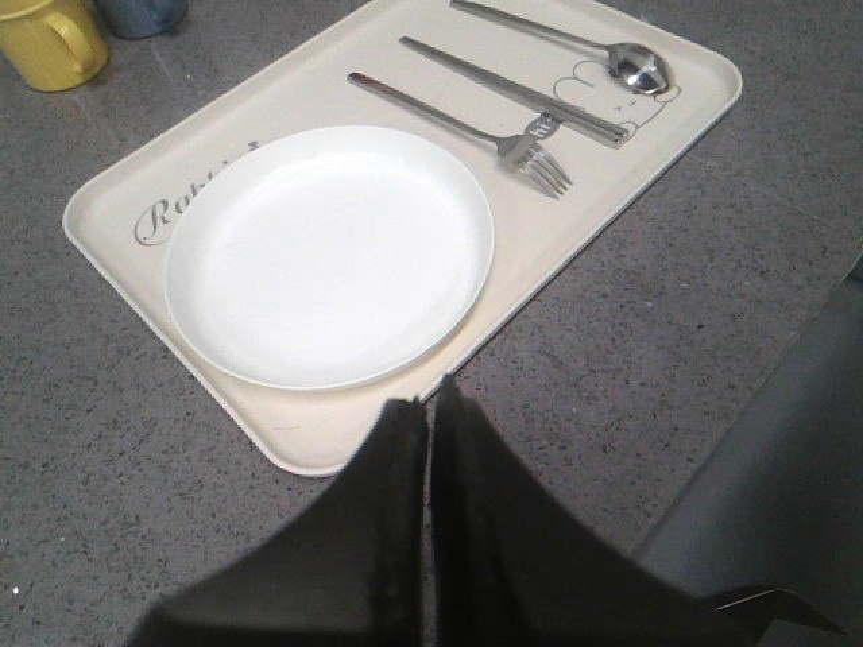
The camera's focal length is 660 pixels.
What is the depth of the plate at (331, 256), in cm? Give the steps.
Actual size ≈ 18.0 cm
Edge pixels: (166, 258), (491, 258)
Size in pixels = 491 − 166 = 325 px
Distance = focal length × actual size ÷ size in pixels = 660 × 18.0 ÷ 325 = 36.6 cm
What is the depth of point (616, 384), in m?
0.324
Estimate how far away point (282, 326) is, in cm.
35.6
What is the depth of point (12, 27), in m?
0.453
